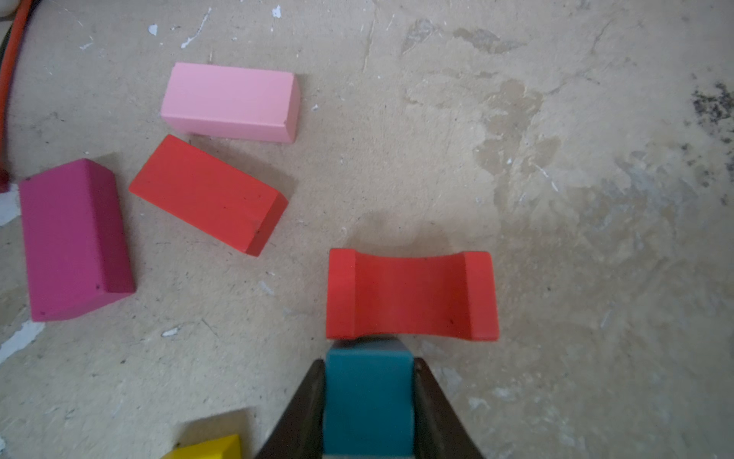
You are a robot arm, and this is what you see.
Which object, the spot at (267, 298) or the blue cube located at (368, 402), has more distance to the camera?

Probably the spot at (267, 298).

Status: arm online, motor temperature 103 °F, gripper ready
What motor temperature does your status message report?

103 °F

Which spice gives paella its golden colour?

Saffron

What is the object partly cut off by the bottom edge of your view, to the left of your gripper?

It is a yellow block.

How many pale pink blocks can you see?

There is one pale pink block.

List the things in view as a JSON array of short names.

["pale pink block", "red rectangular block", "magenta block", "red arch-shaped block", "teal block", "yellow block", "black gripper fingers", "orange-red cord-like object", "worn grey surface"]

